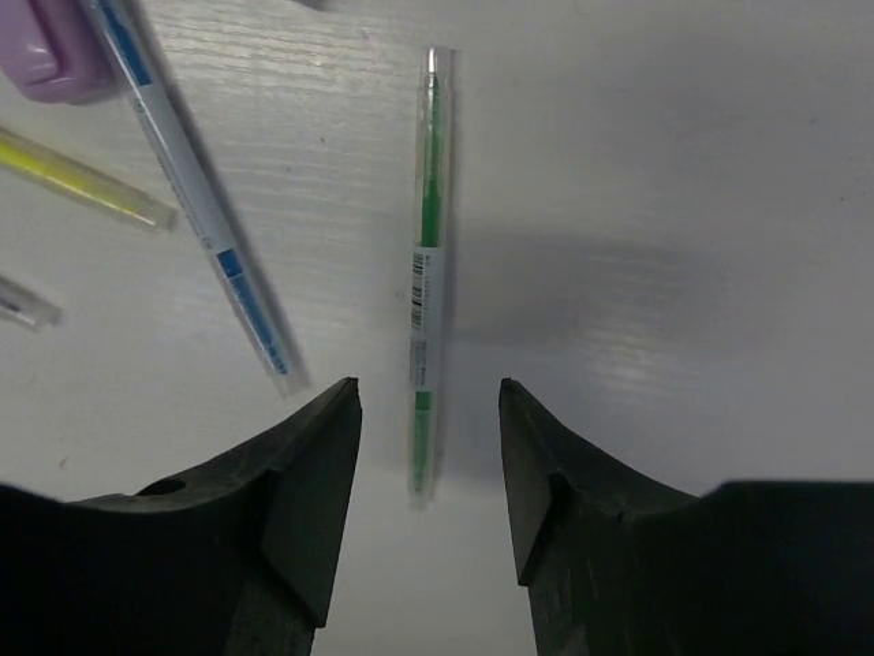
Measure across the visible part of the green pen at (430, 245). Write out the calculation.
Physical span ≈ 15.4 cm
Opposite edges: (420, 502), (438, 47)
Apparent span = √((438 - 420)² + (502 - 47)²) = 455 px
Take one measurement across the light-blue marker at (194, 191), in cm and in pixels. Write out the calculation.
Physical span ≈ 1.1 cm
Opposite edges: (179, 199), (212, 183)
Apparent span = √((212 - 179)² + (199 - 183)²) = 37 px
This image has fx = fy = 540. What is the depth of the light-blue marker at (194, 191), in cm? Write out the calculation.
Depth = focal length · physical span / apparent span = 540 · 1.1 / 37 = 16.1 cm
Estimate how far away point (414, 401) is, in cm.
18.6
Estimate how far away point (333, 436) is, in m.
0.114
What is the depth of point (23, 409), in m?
0.194
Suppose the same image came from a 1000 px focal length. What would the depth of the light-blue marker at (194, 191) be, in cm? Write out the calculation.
Depth = focal length · physical span / apparent span = 1000 · 1.1 / 37 = 29.7 cm
